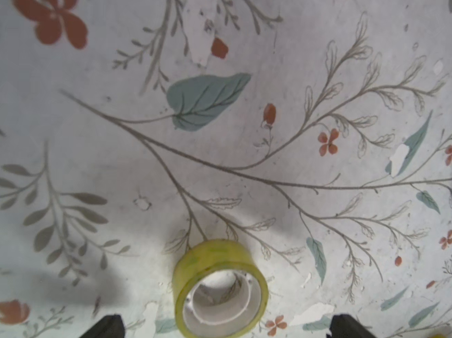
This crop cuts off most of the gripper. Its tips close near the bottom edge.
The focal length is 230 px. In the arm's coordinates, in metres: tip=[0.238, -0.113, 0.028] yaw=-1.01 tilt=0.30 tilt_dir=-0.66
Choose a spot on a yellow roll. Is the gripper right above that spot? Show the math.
Yellow roll: at (221, 290)
Spot straight below the gripper: (220, 284)
Error right in the image ≈ 0.001 m
Error up in the image ≈ -0.004 m
Image right, in the arm's axes = (cos(yaw), sin(yaw)) = (cos(-1.01), sin(-1.01)) = (0.532, -0.847)
Image up, in the arm's axes = (-sin(yaw), cos(yaw)) = (0.847, 0.532)
Move = error right × image right + error up × image up = 0.001 × (0.532, -0.847) + (-0.004) × (0.847, 0.532) = (-0.003, -0.003) m
Goal = tip + move = (0.238, -0.113) + (-0.003, -0.003) = (0.235, -0.116) m
Distance to move = √((-0.003)² + (-0.003)²) = 0.004 m
Lined up (within 0.02 m)? 0.004 < 0.02, so yes
